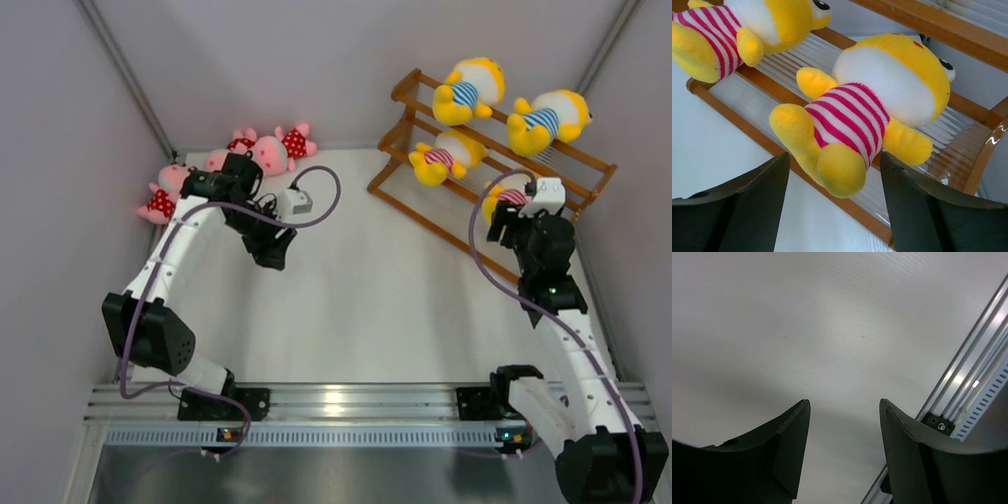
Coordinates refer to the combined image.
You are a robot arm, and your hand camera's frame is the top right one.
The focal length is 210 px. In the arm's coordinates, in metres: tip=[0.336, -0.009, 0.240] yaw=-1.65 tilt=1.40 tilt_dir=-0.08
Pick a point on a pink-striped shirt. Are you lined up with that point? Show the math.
Pink-striped shirt: pixel (876, 99)
Where the gripper would land, going straight down: (834, 155)
Offset right in the image ≈ 0.034 m
Offset up in the image ≈ 0.049 m
Image right, in the arm's axes = (cos(yaw), sin(yaw)) = (cos(-1.65), sin(-1.65)) = (-0.079, -0.997)
Image up, in the arm's axes = (-sin(yaw), cos(yaw)) = (0.997, -0.079)
Move = offset right × image right + offset up × image up = 0.034 × (-0.079, -0.997) + 0.049 × (0.997, -0.079) = (0.046, -0.038) m
Goal = tip + move = (0.336, -0.009) + (0.046, -0.038) = (0.382, -0.047) m
Length of the move = √(0.046² + (-0.038)²) = 0.060 m
Lined up (within 0.02 m)? 0.060 ≥ 0.02, so no
